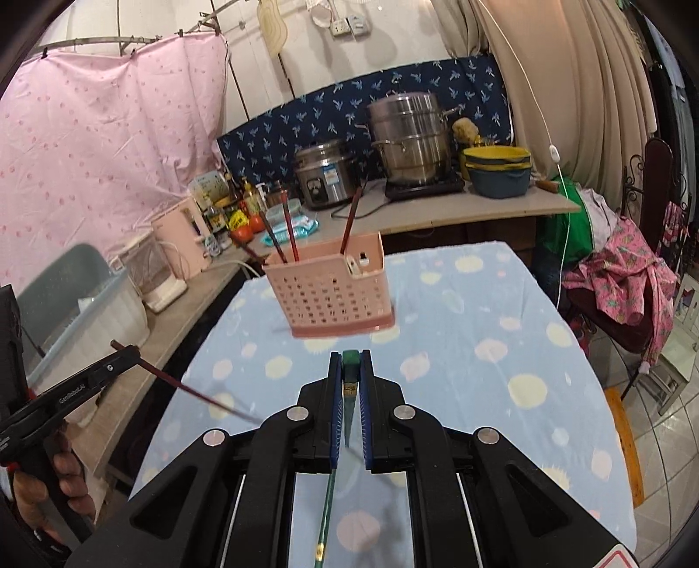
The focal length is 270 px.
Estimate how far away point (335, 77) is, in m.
1.01
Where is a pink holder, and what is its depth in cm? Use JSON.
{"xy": [326, 298], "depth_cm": 42.2}
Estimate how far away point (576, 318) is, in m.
0.73
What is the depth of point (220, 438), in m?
0.06
